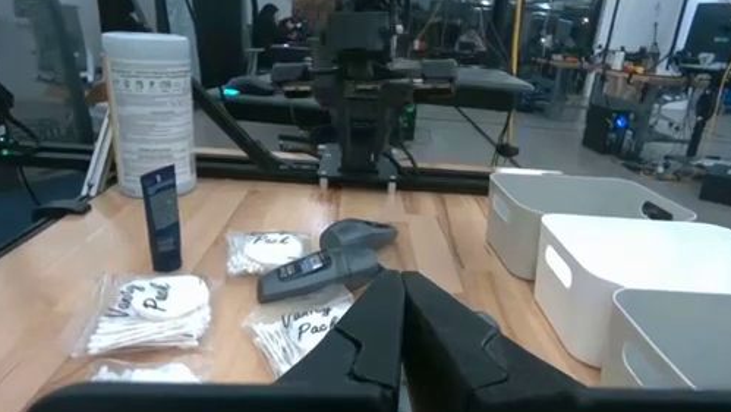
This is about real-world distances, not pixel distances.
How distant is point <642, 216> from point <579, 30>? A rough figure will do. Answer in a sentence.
The distance separating point <579, 30> and point <642, 216> is roughly 4730 millimetres.

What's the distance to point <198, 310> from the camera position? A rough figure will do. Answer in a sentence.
In this image, the depth of point <198, 310> is roughly 377 millimetres.

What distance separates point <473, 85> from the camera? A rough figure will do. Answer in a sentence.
The distance from the camera to point <473, 85> is 1058 millimetres.

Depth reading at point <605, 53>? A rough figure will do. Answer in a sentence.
Point <605, 53> is at a depth of 4471 millimetres.

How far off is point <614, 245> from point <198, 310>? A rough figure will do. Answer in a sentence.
Point <614, 245> lies at a distance from point <198, 310> of about 373 millimetres.

